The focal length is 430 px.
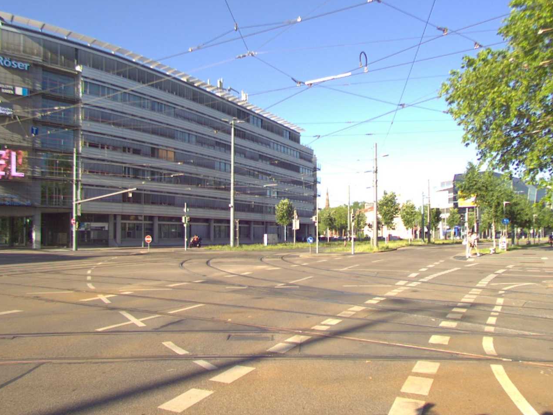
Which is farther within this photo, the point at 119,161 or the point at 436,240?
the point at 436,240

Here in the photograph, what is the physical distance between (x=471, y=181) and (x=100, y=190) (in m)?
42.9

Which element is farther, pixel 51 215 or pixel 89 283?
pixel 51 215

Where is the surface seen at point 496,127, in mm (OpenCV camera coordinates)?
(14804, -5246, 29416)

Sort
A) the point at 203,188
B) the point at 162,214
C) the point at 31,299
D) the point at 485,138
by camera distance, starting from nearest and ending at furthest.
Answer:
the point at 31,299 → the point at 485,138 → the point at 162,214 → the point at 203,188

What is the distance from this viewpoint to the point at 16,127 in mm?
50114

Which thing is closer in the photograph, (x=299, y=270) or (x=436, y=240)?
(x=299, y=270)

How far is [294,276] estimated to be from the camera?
15175 mm

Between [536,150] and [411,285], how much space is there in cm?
1952

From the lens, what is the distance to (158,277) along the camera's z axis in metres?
15.3

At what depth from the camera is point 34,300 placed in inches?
387

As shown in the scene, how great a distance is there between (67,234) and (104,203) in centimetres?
599

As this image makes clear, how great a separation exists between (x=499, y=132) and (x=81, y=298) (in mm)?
27604

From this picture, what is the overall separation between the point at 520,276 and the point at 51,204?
58.4 m

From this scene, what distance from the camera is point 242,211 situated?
79.1 metres

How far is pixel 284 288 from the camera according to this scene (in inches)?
460

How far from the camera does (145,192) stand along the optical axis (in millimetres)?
60291

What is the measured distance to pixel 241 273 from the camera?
16822 millimetres

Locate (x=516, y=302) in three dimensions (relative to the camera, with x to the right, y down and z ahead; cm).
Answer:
(500, 192, 899)

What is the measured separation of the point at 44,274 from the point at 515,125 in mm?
32210

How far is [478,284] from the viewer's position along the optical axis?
40.4ft

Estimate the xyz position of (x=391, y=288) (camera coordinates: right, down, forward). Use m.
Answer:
(3.08, 2.11, 11.58)

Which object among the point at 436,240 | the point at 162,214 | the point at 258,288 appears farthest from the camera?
the point at 436,240
